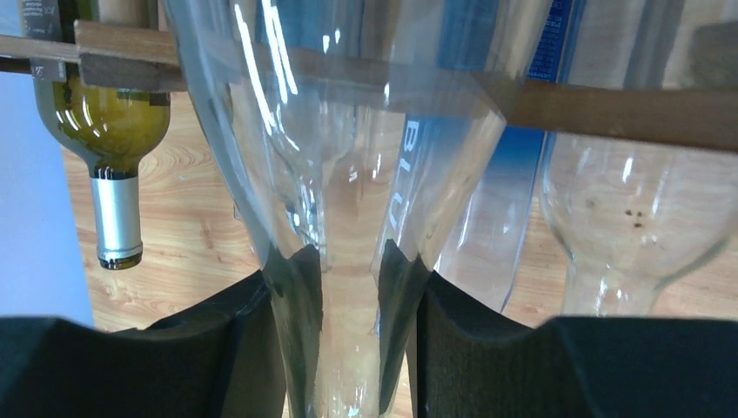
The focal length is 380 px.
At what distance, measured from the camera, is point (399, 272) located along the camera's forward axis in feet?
0.342

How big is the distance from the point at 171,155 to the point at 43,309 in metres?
0.407

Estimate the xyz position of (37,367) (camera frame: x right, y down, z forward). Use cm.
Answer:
(-3.1, 1.5, 3.5)

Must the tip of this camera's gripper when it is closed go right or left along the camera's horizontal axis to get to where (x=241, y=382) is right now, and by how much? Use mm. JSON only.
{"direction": "left", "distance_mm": 21}

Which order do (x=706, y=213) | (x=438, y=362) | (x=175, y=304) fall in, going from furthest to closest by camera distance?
(x=175, y=304), (x=706, y=213), (x=438, y=362)

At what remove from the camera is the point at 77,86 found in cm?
22.4

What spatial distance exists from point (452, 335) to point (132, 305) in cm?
64.7

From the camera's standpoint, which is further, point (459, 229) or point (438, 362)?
point (459, 229)

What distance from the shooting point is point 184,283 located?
50.2 cm

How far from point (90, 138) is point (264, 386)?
226 millimetres

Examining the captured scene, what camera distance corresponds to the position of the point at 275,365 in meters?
0.108

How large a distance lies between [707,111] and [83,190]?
0.717 m

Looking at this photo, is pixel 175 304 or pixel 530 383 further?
pixel 175 304

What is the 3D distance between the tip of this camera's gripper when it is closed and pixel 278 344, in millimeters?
49

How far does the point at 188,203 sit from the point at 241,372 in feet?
1.427

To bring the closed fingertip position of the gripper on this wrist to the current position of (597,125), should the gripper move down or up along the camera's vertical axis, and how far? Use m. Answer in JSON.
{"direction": "up", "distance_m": 0.035}

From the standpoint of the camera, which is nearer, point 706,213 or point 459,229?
point 706,213

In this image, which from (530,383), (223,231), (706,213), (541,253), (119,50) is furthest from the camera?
(223,231)

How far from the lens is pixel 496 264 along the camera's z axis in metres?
0.301

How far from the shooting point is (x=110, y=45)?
10.5 centimetres

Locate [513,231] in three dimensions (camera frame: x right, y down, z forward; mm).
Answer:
(116, 19, 290)

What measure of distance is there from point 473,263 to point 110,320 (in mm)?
615

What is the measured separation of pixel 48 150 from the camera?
1.948 ft

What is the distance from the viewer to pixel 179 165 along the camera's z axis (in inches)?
18.19

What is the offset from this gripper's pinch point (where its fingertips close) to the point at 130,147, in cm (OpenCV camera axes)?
(-15.2, -5.9, 10.1)

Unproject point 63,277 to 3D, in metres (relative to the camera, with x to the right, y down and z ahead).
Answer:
(-0.514, 0.120, 0.631)

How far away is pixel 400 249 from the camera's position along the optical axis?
103 mm
